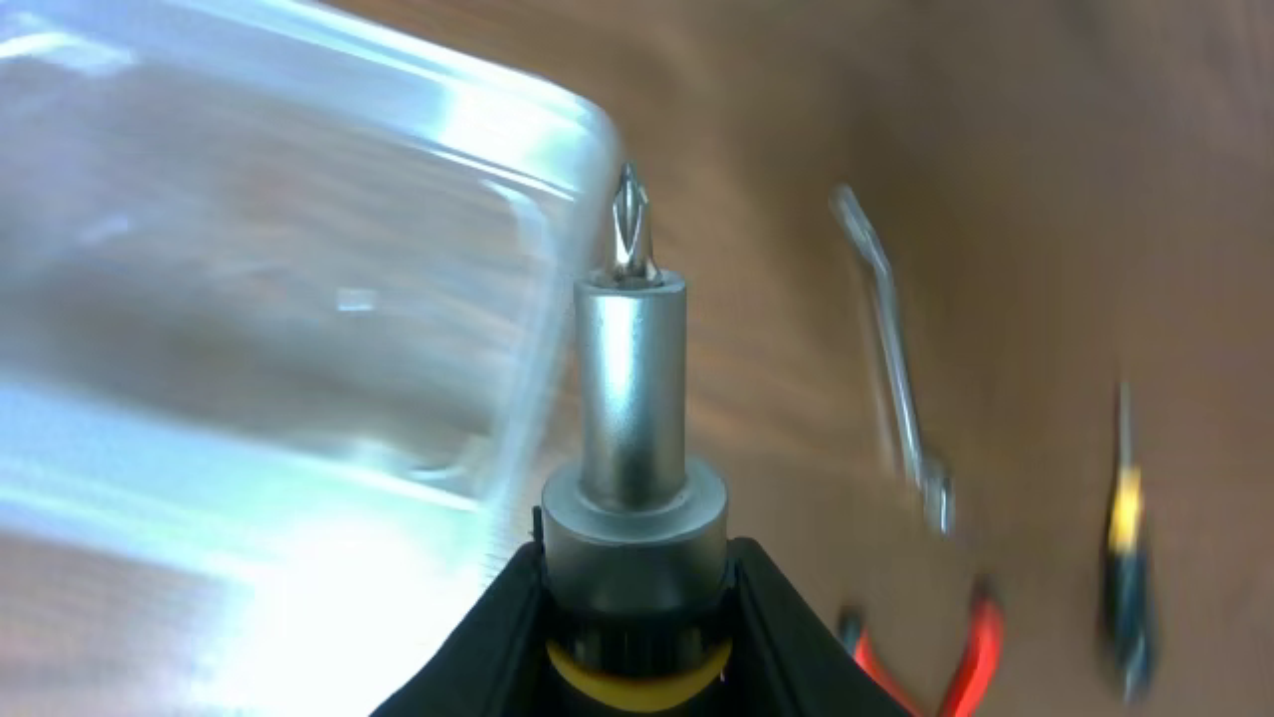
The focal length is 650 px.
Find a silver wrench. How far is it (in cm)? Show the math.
Pixel: (922, 467)
Endpoints: (847, 186), (943, 532)
Apparent size = √((943 − 847)² + (532 − 186)²) = 359 px
Real size ≈ 18.4 cm
Distance from the camera = focal length × real size / apparent size = 650 × 18.4 / 359 = 33.3 cm
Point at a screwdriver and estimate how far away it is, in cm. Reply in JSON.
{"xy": [1129, 636], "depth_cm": 33.9}
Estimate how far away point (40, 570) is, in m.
0.30
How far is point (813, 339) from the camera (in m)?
0.33
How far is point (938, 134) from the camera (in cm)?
33.1
